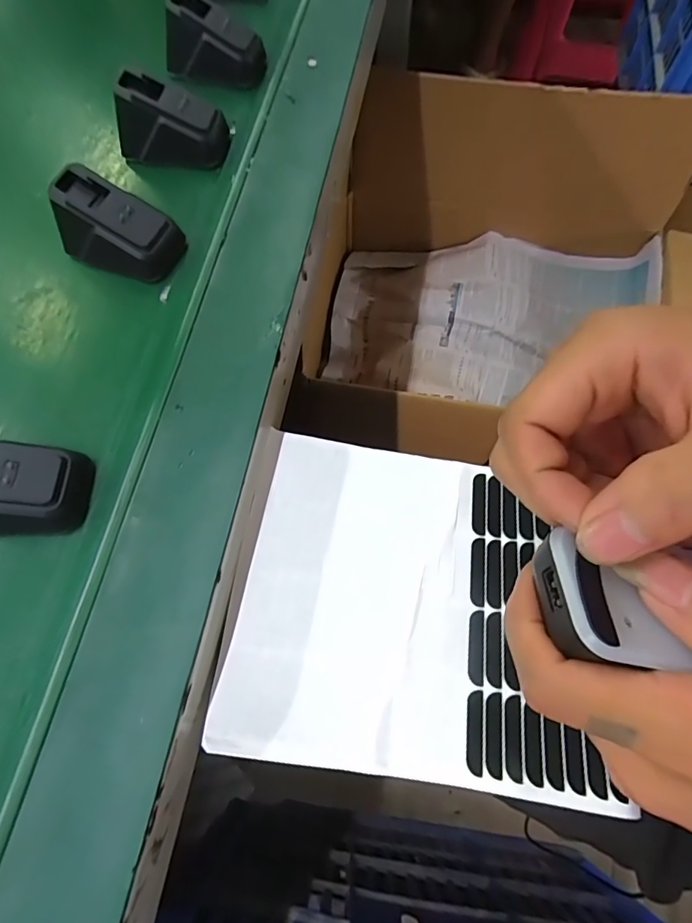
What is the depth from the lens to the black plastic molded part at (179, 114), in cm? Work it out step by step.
Opposite edges: (117, 128), (229, 128)
Actual span across the view ≈ 7.5 cm
Span in pixels = 229 − 117 = 112 px
Focal length ≈ 470 px
Depth = focal length × actual span ÷ span in pixels = 470 × 7.5 ÷ 112 = 31.5 cm
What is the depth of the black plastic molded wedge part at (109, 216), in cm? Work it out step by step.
Opposite edges: (48, 188), (178, 264)
Actual span across the view ≈ 8.9 cm
Span in pixels = √((178 − 48)² + (264 − 188)²) = 151 px
Depth = focal length × actual span ÷ span in pixels = 470 × 8.9 ÷ 151 = 27.7 cm
